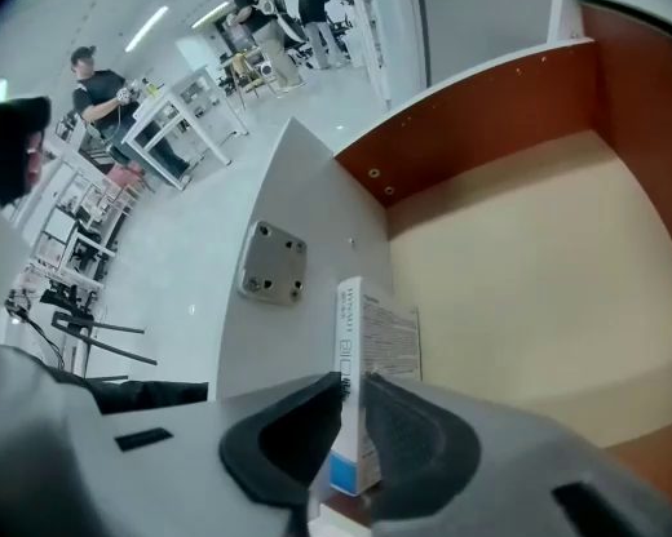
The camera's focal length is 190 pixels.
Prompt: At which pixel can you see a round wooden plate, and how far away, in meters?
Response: Not in this picture

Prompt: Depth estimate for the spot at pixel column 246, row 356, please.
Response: 0.080 meters

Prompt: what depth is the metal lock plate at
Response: 0.100 meters

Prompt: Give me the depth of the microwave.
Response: Not found

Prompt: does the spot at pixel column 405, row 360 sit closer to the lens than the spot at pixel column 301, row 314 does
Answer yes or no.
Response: No

